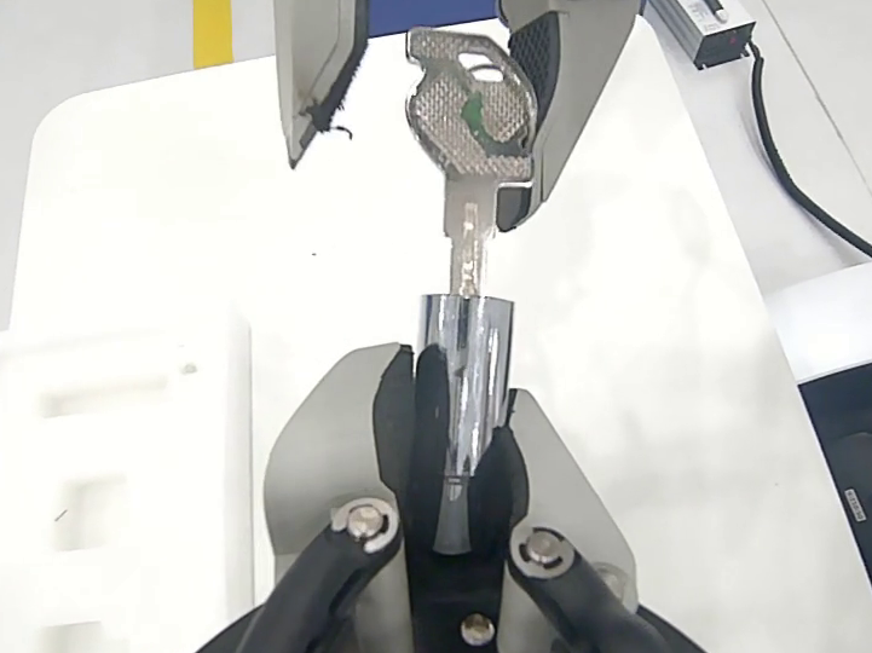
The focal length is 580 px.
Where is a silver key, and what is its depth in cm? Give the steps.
Location: (474, 100)
Edge pixels: (470, 34), (474, 295)
Span in pixels = √((474 - 470)² + (295 - 34)²) = 261 px
Actual span ≈ 5.1 cm
Depth = focal length · actual span / span in pixels = 580 · 5.1 / 261 = 11.3 cm
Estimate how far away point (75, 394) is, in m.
0.410
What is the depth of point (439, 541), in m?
0.108
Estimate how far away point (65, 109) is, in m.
0.543
